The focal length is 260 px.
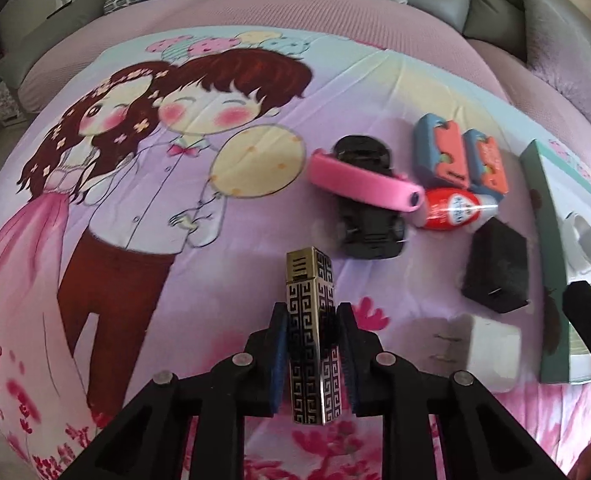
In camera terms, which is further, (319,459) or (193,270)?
(193,270)

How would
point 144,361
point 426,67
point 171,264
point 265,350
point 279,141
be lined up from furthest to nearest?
point 426,67 → point 279,141 → point 171,264 → point 144,361 → point 265,350

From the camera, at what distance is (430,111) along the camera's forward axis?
0.20 meters

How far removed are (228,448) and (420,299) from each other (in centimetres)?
12.4

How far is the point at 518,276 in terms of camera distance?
114 millimetres

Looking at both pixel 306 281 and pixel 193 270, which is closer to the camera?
pixel 306 281

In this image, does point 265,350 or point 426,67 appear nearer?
point 265,350

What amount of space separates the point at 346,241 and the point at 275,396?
0.08 meters

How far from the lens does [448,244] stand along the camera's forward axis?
149mm

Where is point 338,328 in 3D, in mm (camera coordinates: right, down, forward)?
(18, 38, 106)

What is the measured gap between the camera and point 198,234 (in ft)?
0.47

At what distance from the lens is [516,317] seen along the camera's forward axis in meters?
0.13

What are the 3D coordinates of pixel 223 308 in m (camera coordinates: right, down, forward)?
(-0.037, 0.035, 0.126)

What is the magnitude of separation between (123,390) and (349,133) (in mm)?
223

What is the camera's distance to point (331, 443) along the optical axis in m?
0.10

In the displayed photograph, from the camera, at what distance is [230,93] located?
0.626 feet

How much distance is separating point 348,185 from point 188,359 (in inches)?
4.66

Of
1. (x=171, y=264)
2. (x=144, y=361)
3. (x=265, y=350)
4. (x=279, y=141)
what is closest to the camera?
(x=265, y=350)

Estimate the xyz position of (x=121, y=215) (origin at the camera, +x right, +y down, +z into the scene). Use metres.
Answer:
(-0.116, -0.017, 0.144)

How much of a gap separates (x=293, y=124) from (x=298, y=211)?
0.241 ft

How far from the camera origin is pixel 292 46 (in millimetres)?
236

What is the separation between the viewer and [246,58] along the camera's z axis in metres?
0.22

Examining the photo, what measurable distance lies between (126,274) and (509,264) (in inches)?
8.97
